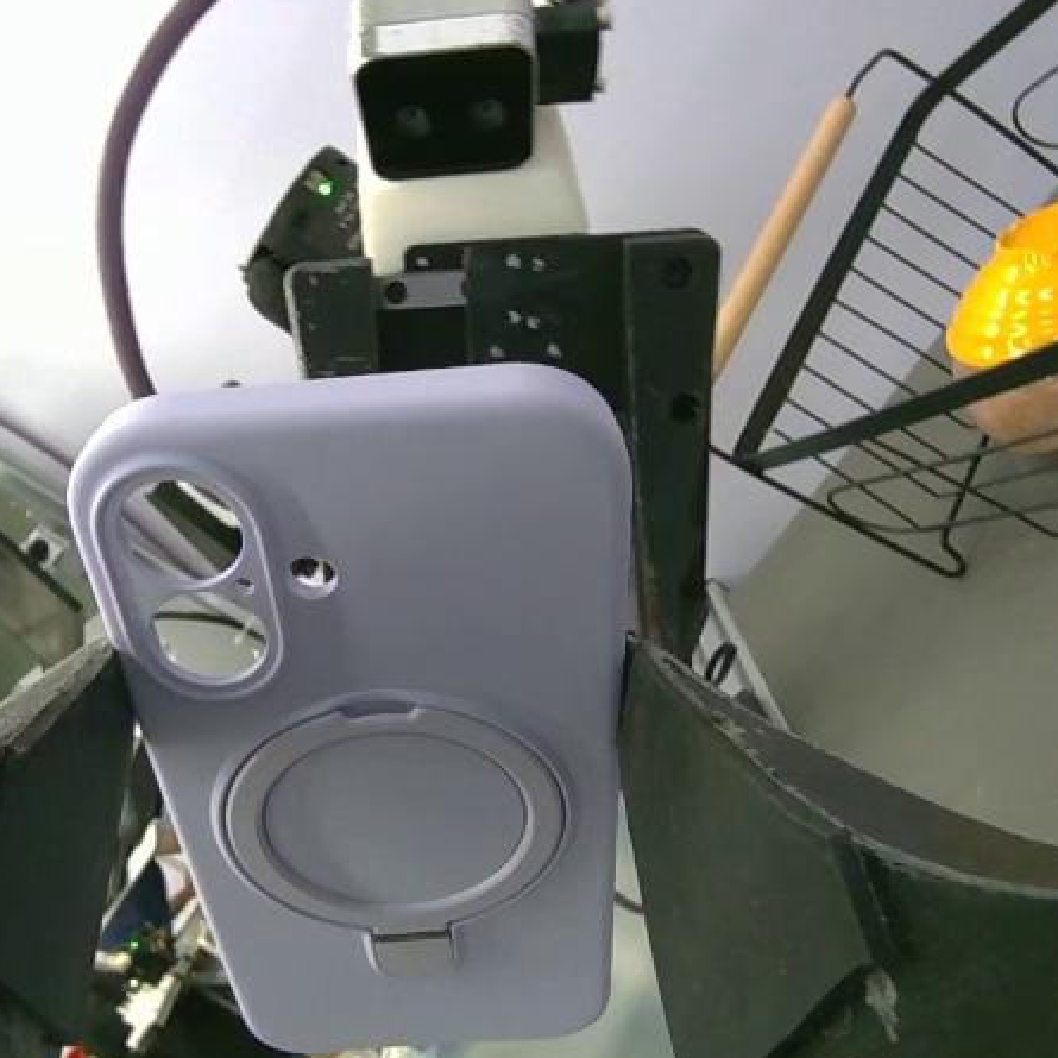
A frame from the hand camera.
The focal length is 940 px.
Report the depth value at the case at (393, 795). Report lengths in cm. No need to be exact. Format: JSON

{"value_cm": 15}

Before the grasp: does the case at (393, 795) fit within a 5 cm grip aperture? Format: JSON

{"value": false}

